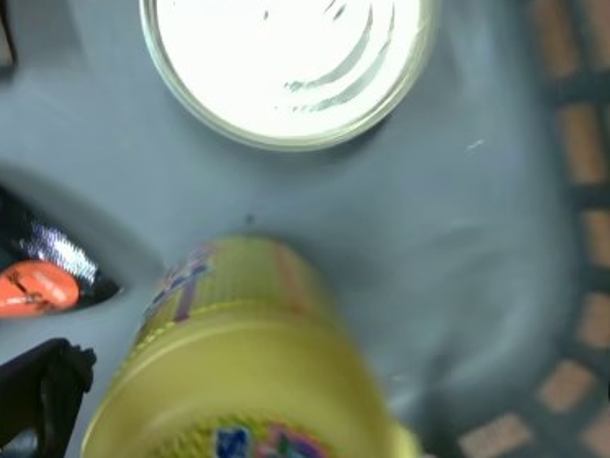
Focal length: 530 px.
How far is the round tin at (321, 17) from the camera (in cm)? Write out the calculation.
Actual size ~ 7.3 cm
Opposite edges: (143, 17), (432, 17)
Size in pixels = 432 - 143 = 289 px
Distance = focal length * actual size / size in pixels = 530 * 7.3 / 289 = 13.4 cm
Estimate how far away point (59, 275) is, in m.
0.142
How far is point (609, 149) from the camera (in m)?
0.154
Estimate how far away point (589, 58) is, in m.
0.148
